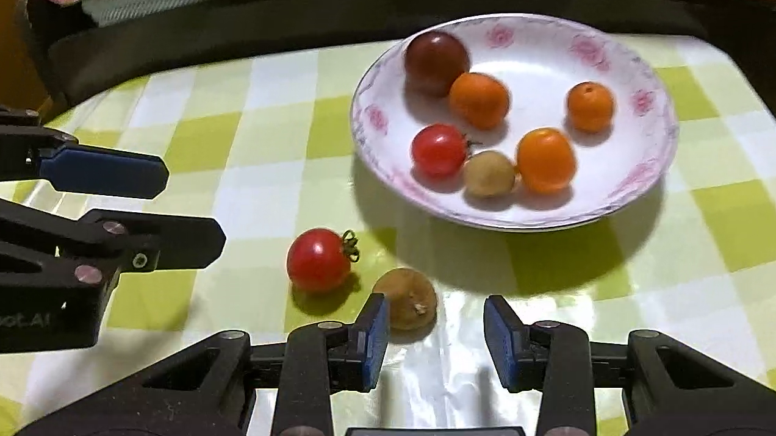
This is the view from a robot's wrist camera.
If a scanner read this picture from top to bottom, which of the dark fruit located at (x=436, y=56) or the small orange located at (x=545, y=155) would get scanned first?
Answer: The dark fruit.
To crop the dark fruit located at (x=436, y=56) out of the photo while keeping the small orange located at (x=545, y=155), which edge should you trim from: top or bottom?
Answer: Top.
